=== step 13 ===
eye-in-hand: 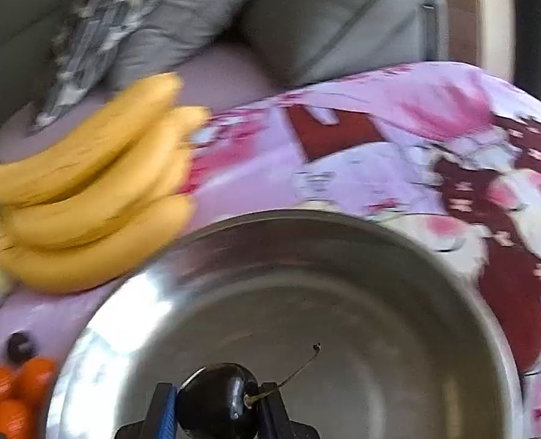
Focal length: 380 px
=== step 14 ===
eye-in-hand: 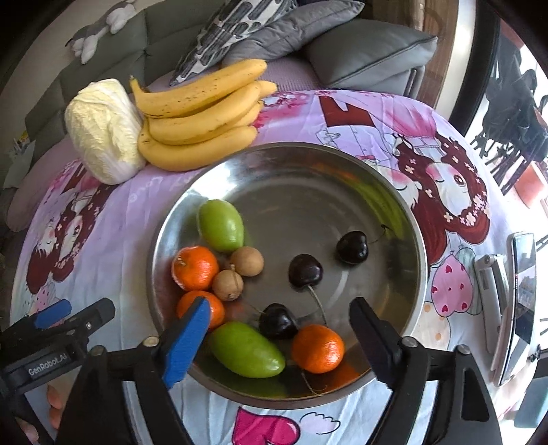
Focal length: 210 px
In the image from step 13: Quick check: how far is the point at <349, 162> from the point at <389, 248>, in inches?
I get 4.9 inches.
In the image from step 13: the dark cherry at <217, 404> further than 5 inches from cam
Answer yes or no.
No
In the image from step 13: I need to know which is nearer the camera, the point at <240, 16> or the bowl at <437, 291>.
The bowl at <437, 291> is the nearer one.
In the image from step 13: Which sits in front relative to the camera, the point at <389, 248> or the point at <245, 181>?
Closer: the point at <389, 248>
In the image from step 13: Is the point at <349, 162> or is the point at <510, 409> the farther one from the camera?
The point at <349, 162> is further.
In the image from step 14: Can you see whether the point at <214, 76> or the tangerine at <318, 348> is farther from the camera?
It would be the point at <214, 76>.
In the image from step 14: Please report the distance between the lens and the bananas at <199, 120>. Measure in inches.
It's about 8.4 inches away.
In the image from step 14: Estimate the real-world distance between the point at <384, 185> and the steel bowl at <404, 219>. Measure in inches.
The distance is about 1.5 inches.
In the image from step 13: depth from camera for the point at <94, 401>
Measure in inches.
About 7.0 inches from the camera.
